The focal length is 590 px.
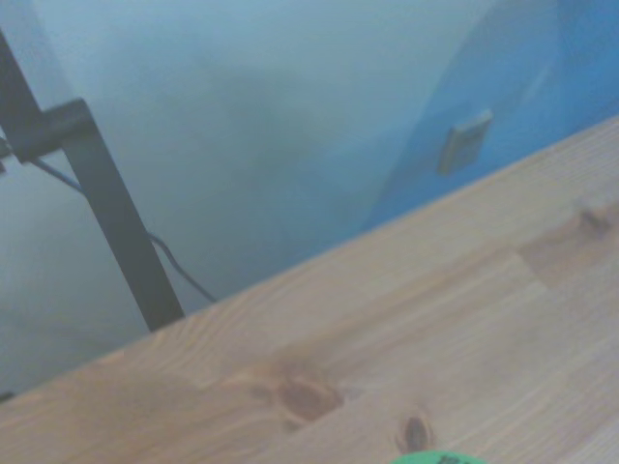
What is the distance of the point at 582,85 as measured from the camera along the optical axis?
1.105 metres

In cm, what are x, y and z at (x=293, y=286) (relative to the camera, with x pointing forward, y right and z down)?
(36.8, -0.9, 3.2)

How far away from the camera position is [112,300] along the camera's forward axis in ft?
2.851

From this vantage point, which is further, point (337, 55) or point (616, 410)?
point (337, 55)

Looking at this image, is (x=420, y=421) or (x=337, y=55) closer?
(x=420, y=421)

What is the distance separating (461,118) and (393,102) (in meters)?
0.182

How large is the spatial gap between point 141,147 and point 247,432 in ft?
1.406

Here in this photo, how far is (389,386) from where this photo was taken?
33.6cm

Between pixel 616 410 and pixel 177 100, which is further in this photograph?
pixel 177 100

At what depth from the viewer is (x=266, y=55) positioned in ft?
2.130

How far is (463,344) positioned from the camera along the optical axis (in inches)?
13.89

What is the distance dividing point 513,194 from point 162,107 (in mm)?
383

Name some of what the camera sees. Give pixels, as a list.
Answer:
- green cap (430, 456)

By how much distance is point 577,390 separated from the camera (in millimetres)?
341

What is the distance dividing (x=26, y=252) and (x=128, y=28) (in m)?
0.313

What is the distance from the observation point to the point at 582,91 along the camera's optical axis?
112.2 centimetres

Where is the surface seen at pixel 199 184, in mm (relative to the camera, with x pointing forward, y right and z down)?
(764, -138, -66)

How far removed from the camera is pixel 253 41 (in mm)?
624
